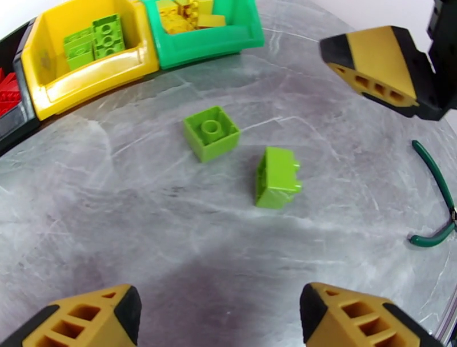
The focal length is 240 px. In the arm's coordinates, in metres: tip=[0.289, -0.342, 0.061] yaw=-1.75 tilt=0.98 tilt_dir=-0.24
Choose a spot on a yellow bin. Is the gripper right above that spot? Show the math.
Yellow bin: at (57, 88)
Where the gripper would land: (215, 297)
Error right in the picture ~ -0.141 m
Error up in the picture ~ 0.140 m
Picture right, in the arm's axes = (cos(yaw), sin(yaw)) = (cos(-1.75), sin(-1.75)) = (-0.178, -0.984)
Picture up, in the arm's axes = (-sin(yaw), cos(yaw)) = (0.984, -0.178)
Move = error right * picture right + error up * picture up = -0.141 * (-0.178, -0.984) + 0.140 * (0.984, -0.178) = (0.163, 0.114) m
Target = tip + move = (0.289, -0.342) + (0.163, 0.114) = (0.452, -0.228) m
Length of the move = sqrt(0.163**2 + 0.114**2) = 0.199 m
Lined up (within 0.02 m)? 0.199 >= 0.02, so no
